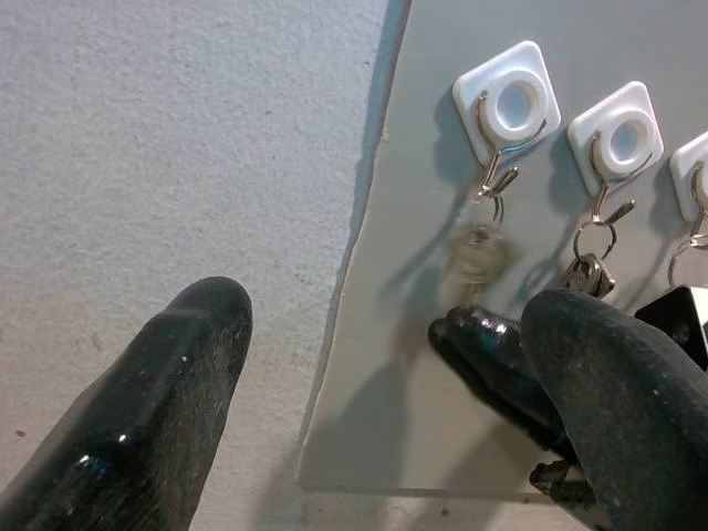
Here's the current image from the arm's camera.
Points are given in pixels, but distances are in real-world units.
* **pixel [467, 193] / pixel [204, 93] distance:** 12.1 centimetres
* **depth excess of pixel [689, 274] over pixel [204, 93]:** 6.8 centimetres
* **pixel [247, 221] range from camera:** 19.6 centimetres
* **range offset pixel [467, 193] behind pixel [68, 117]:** 3.7 centimetres
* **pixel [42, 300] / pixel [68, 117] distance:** 7.6 centimetres
